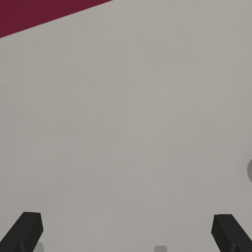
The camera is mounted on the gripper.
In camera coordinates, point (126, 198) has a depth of 20.8 cm.
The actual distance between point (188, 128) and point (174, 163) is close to 4.3 cm.
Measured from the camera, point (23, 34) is 21.4 cm away.
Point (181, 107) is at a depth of 22.0 cm.
